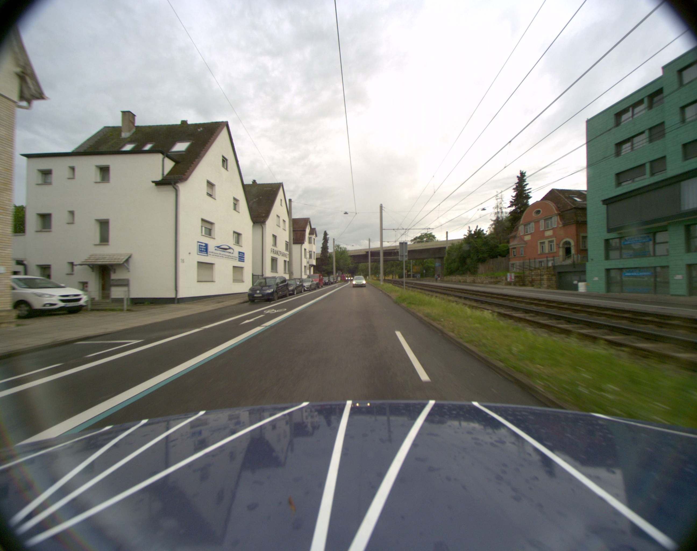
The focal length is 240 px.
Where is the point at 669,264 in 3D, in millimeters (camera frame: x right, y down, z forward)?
(24922, -1089, 19111)

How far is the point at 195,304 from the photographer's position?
15.0 m

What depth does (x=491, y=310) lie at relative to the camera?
11439 mm

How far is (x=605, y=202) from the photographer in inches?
908

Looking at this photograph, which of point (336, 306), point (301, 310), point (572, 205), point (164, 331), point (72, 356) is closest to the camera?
point (72, 356)

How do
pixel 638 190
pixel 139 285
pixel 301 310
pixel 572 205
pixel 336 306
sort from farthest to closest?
pixel 572 205, pixel 638 190, pixel 139 285, pixel 336 306, pixel 301 310

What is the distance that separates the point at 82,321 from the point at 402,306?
42.9 feet

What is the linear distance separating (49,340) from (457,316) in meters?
12.3

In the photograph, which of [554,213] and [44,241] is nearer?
[44,241]

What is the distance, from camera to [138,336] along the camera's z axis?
25.2 feet

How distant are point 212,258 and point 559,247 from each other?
41624 millimetres

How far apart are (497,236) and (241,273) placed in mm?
47362

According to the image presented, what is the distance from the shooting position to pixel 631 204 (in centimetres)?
2111

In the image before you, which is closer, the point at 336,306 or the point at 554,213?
the point at 336,306

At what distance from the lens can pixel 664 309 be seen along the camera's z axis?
486 inches

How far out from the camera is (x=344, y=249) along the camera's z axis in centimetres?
6298

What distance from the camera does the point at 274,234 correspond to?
29.8 metres

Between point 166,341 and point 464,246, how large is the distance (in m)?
50.8

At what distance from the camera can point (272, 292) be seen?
16.2 m

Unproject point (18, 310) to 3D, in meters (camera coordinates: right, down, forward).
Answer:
(-12.53, 1.21, 9.26)

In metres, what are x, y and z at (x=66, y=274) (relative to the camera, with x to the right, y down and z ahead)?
(-17.33, -0.23, 14.97)

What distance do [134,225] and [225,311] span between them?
8.13 meters

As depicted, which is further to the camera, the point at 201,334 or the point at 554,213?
the point at 554,213
